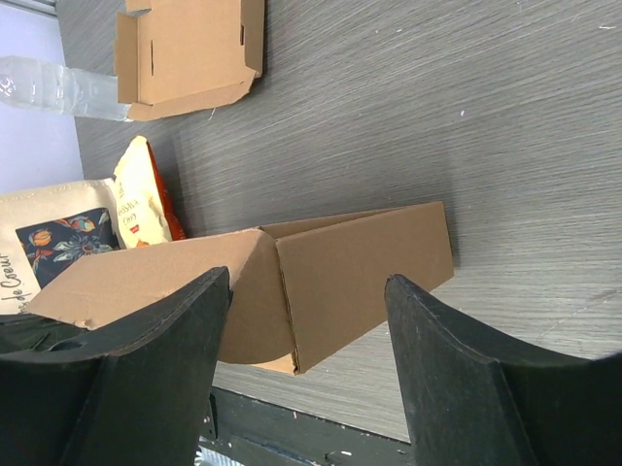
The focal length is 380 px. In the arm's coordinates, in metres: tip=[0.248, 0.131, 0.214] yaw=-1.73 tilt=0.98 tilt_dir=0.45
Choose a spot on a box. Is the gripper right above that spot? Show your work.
Box: pixel (309, 277)
Spot straight below the gripper: (471, 232)
Error right in the picture ≈ -0.015 m
Error up in the picture ≈ -0.005 m
Picture right, in the arm's axes = (cos(yaw), sin(yaw)) = (cos(-1.73), sin(-1.73)) = (-0.159, -0.987)
Picture up, in the arm's axes = (-sin(yaw), cos(yaw)) = (0.987, -0.159)
Move = error right × picture right + error up × picture up = -0.015 × (-0.159, -0.987) + (-0.005) × (0.987, -0.159) = (-0.003, 0.016) m
Target = tip + move = (0.248, 0.131) + (-0.003, 0.016) = (0.245, 0.147) m
Length of the move = √((-0.003)² + 0.016²) = 0.016 m
Lined up (within 0.02 m)? 0.016 < 0.02, so yes
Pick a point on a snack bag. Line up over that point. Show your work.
Snack bag: pixel (148, 220)
Spot straight below the gripper: (471, 232)
Error right in the picture ≈ -0.400 m
Error up in the picture ≈ -0.015 m, after correcting for the viewing angle (in raw pixels, the point is above the landing spot)
Picture right, in the arm's axes = (cos(yaw), sin(yaw)) = (cos(-1.73), sin(-1.73)) = (-0.159, -0.987)
Picture up, in the arm's axes = (-sin(yaw), cos(yaw)) = (0.987, -0.159)
Move = error right × picture right + error up × picture up = -0.400 × (-0.159, -0.987) + (-0.015) × (0.987, -0.159) = (0.049, 0.397) m
Target = tip + move = (0.248, 0.131) + (0.049, 0.397) = (0.297, 0.528) m
Length of the move = √(0.049² + 0.397²) = 0.400 m
Lined up already (within 0.02 m)? 0.400 ≥ 0.02, so no
